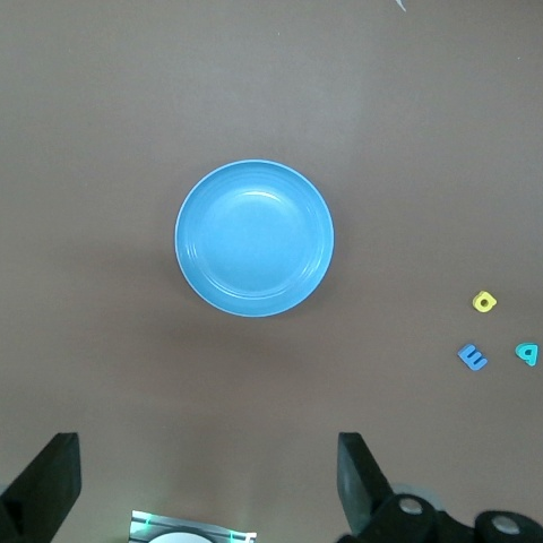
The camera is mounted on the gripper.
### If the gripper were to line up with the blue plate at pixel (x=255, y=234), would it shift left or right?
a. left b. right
b

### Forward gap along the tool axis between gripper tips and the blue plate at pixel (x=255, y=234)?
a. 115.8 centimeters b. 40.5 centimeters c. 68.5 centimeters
b

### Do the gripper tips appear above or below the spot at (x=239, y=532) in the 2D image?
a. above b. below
a

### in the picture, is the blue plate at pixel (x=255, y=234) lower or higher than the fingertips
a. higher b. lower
a

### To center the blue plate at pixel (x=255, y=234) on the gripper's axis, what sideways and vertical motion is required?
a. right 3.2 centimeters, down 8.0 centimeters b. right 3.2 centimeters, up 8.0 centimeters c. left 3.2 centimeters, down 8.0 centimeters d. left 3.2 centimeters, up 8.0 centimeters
b

